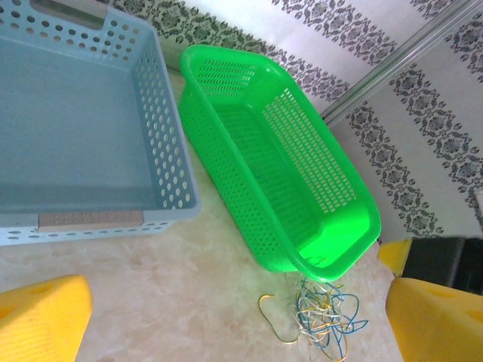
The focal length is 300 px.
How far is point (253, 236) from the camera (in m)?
0.388
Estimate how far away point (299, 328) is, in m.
0.408
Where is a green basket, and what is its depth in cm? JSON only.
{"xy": [303, 207], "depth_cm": 54.2}
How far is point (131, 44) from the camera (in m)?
0.419
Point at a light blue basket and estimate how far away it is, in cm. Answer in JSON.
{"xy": [94, 158], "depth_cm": 35.0}
